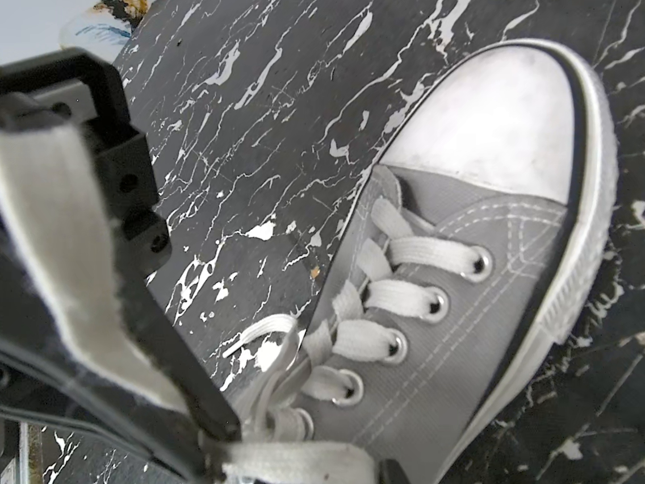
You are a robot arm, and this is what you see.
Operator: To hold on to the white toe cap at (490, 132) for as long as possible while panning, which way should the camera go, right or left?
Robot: Right.
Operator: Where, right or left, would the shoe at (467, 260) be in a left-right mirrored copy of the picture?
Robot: Left.
